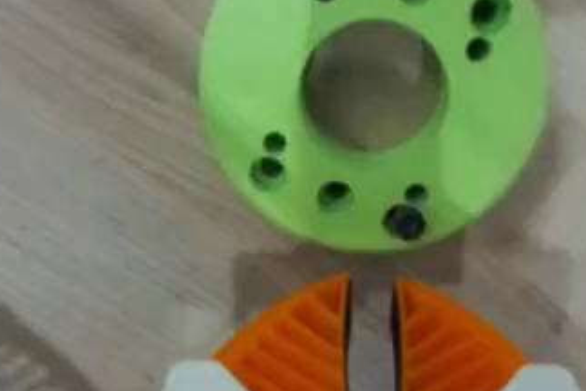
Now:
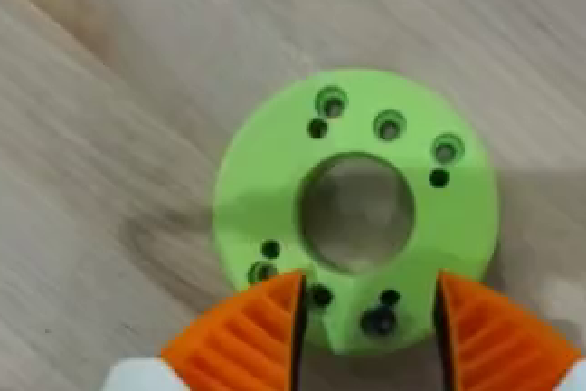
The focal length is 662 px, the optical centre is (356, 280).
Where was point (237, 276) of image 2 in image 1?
[239, 174]
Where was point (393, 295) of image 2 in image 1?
[419, 190]
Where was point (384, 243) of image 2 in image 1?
[410, 116]
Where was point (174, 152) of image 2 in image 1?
[139, 10]
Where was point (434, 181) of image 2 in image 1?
[472, 54]
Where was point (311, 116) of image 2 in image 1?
out of view
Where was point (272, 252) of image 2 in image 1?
[276, 144]
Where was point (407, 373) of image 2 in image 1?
[431, 257]
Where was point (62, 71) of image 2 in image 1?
out of view
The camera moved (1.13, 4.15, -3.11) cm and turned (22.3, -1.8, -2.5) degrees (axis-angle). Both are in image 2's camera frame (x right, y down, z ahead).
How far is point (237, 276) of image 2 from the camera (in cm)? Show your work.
Match in image 1: (239, 174)
Lens distortion: small
Without the rotation = (239, 174) rotated by (-22.3, 1.8, 2.5) degrees = (258, 430)
Disparity in y = 430 − 276 = 154 px
Pixels from centre = 430 − 280 = 150 px
Depth = (focal length × move down − pixels from centre × move ahead) ÷ disparity = (662 × 4.15 − 150 × (-3.11)) ÷ 154 = (2747.3 − (-466.5)) ÷ 154 = 3213.8 ÷ 154 = 20.9 cm
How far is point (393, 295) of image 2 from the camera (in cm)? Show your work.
Match in image 1: (419, 190)
Lens distortion: small
Without the rotation = (419, 190) rotated by (-22.3, 1.8, 2.5) degrees = (440, 455)
Disparity in y = 455 − 295 = 160 px
Pixels from centre = 455 − 280 = 175 px
Depth = (focal length × move down − pixels from centre × move ahead) ÷ disparity = (662 × 4.15 − 175 × (-3.11)) ÷ 160 = (2747.3 − (-544.25)) ÷ 160 = 3291.55 ÷ 160 = 20.6 cm
